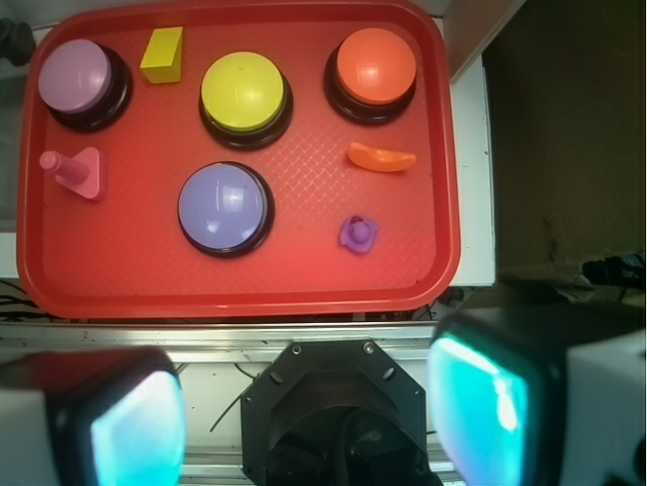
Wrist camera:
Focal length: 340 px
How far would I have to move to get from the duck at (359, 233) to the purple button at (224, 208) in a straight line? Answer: 4.6 in.
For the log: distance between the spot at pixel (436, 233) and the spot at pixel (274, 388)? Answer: 8.0 in.
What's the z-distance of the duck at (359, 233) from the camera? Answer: 11.2 in.
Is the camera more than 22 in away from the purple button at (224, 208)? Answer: No.
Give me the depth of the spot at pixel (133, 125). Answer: 12.1 in.
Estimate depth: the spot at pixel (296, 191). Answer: 12.3 in.
